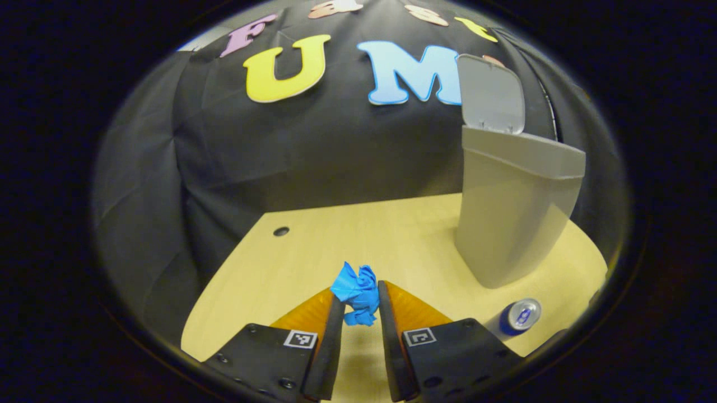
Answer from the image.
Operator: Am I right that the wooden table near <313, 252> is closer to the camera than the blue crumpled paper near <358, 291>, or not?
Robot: no
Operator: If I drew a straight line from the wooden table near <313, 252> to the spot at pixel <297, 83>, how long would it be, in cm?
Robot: approx 59.2 cm
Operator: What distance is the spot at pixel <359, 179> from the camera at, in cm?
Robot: About 60.3 cm.
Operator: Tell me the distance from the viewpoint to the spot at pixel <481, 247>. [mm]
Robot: Roughly 274 mm.
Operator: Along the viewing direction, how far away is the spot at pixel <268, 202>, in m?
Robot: About 0.641 m.
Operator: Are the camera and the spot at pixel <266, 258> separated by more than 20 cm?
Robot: yes
